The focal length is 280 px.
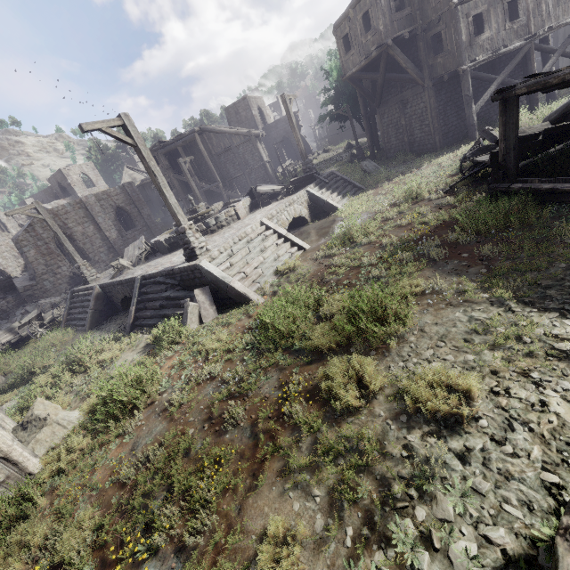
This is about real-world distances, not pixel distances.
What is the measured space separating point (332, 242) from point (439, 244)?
3931mm

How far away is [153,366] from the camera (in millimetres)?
7148

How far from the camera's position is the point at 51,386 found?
9180 mm

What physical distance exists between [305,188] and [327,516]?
13.9m

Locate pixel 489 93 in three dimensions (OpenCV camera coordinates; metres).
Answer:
(11.32, -10.58, 15.79)

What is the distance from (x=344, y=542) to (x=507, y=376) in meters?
2.77

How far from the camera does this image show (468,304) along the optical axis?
16.6ft

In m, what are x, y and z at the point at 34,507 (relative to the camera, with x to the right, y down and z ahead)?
(-4.29, 3.80, 4.88)

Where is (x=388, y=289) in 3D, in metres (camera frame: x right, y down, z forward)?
(2.21, 0.09, 6.08)

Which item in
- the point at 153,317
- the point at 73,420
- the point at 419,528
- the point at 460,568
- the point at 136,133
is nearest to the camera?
the point at 460,568

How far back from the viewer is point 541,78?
20.9 feet

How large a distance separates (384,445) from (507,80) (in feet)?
71.1

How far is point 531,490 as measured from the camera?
103 inches

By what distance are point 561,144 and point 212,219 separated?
12987 mm

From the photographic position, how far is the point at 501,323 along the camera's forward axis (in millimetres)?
4289

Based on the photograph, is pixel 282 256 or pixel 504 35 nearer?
pixel 282 256

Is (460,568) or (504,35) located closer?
(460,568)

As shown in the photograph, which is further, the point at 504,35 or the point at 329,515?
the point at 504,35

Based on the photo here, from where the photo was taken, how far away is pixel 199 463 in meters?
4.28

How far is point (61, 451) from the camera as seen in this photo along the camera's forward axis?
228 inches

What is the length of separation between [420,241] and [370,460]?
587 centimetres

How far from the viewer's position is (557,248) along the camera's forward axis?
5445mm

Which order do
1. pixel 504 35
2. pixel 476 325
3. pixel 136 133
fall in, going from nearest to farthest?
pixel 476 325 < pixel 136 133 < pixel 504 35
